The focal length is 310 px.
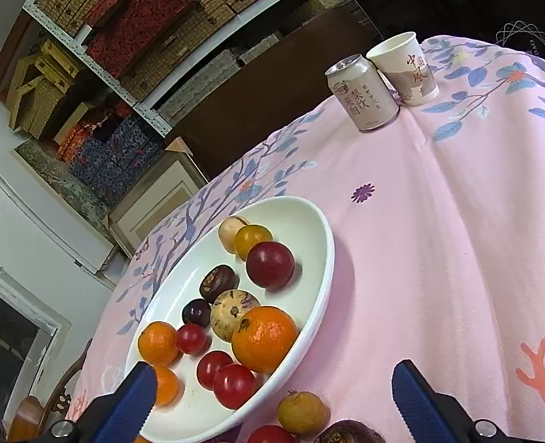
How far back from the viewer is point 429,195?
0.750 feet

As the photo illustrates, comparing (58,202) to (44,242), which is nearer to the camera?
(44,242)

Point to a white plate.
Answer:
[319, 257]

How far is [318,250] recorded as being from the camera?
0.24 metres

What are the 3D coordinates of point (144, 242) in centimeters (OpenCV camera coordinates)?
(-32.4, 4.5, 74.4)

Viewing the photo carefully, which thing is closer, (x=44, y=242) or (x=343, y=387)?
(x=343, y=387)

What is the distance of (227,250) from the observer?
33.2 centimetres

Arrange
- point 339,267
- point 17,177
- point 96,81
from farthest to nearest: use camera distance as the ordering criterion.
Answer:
point 96,81
point 17,177
point 339,267

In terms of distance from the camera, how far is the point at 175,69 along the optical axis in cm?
108.9

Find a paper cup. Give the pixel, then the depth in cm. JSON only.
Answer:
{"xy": [405, 68], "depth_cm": 31.9}

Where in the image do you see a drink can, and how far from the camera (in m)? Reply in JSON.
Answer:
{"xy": [362, 93], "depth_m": 0.344}

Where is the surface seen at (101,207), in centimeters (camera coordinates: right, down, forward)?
(-95.7, -11.5, 157.1)

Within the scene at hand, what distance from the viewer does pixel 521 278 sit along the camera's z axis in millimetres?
126

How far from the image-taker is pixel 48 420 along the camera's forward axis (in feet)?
2.50

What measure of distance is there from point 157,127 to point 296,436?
1335 mm

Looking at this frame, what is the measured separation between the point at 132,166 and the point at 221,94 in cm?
62.3

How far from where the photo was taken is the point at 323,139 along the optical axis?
448 millimetres

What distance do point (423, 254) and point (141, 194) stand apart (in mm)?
1360

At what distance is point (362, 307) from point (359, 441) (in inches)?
3.81

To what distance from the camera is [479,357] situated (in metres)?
0.12
